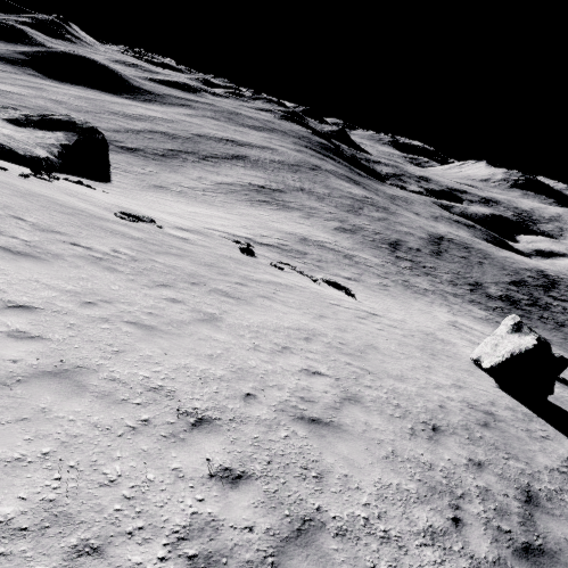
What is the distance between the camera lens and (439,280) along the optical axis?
143ft

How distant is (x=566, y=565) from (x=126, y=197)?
1258 inches

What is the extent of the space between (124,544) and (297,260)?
79.5ft

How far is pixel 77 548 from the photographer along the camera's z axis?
332 centimetres

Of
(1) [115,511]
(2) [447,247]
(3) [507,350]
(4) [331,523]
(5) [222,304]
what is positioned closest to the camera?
(1) [115,511]

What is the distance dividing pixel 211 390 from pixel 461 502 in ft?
16.4

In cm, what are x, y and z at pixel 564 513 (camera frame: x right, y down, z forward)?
(583, 479, 744)

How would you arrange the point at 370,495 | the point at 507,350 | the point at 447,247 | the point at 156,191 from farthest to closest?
1. the point at 447,247
2. the point at 156,191
3. the point at 507,350
4. the point at 370,495

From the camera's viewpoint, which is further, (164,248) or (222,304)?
(164,248)

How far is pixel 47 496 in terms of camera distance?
3662 mm

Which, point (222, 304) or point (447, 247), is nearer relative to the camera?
point (222, 304)

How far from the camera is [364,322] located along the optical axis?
15.0 m

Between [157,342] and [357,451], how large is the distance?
4518mm

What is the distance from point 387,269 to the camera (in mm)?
37710

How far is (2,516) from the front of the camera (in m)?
3.29

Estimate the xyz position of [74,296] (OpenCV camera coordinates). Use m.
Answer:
(-4.61, 0.28, 8.01)

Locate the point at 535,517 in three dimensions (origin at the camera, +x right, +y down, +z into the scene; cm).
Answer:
(491, 456, 697)

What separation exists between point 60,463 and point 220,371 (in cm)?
353

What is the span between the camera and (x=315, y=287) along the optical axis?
18980mm

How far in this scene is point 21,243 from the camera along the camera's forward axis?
9654 mm

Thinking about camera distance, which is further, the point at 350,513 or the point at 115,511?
the point at 350,513

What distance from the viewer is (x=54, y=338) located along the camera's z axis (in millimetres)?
6213

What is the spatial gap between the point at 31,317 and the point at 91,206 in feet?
41.9
